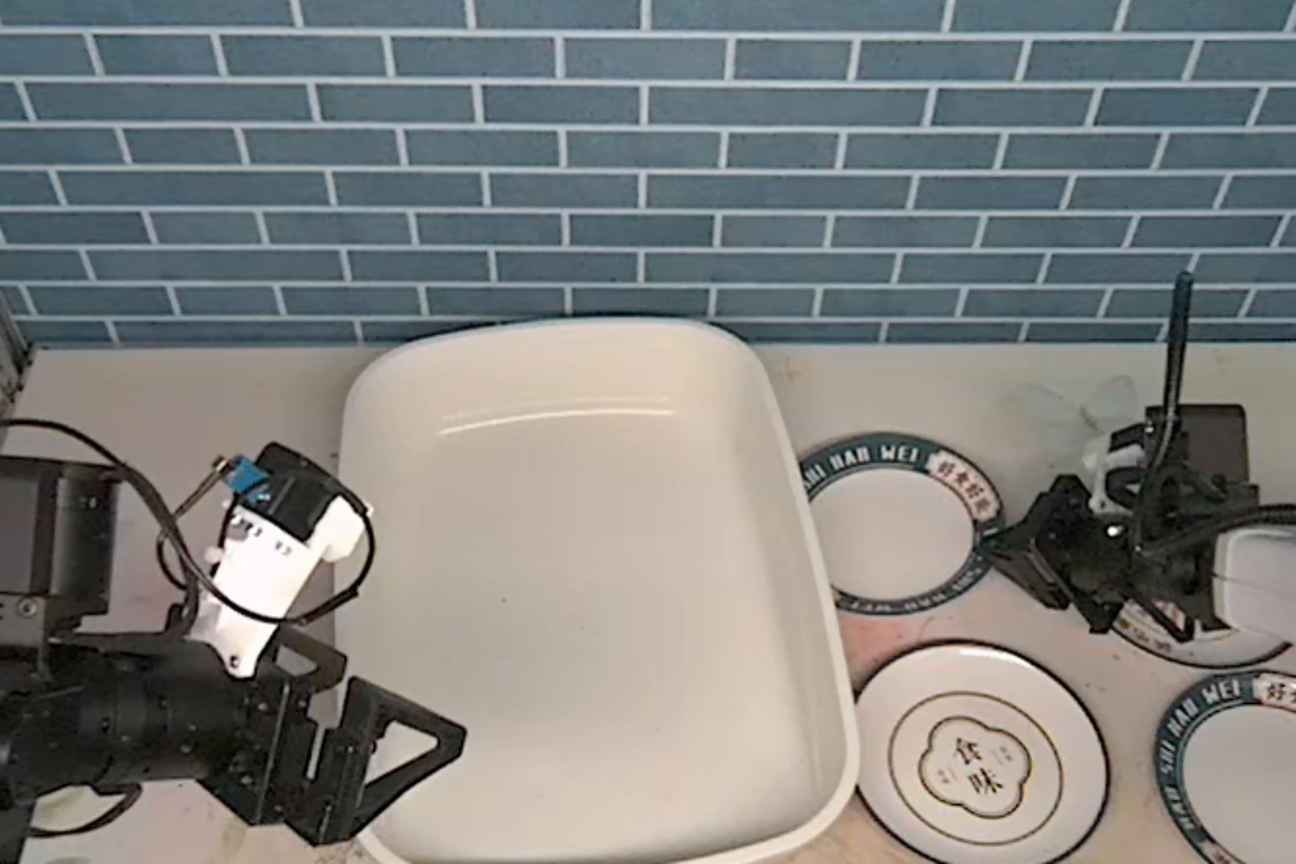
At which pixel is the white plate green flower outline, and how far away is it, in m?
(973, 754), 0.988 m
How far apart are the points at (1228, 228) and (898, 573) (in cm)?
41.3
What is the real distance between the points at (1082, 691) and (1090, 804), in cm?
9.7
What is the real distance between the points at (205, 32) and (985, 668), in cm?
72.4
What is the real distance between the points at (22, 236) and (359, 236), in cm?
27.8
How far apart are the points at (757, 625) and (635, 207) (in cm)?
35.4
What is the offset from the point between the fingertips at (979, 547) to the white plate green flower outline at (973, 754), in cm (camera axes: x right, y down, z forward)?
-2.4, 13.8, -8.3
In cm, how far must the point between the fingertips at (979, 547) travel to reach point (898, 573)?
6.3
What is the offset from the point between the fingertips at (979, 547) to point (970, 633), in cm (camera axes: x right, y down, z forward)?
-1.1, 6.3, -1.4
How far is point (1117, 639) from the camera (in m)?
1.033
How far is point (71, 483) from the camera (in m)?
0.536
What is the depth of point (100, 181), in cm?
113.7
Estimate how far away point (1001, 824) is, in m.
0.953
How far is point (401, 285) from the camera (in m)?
1.221
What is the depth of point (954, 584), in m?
1.050
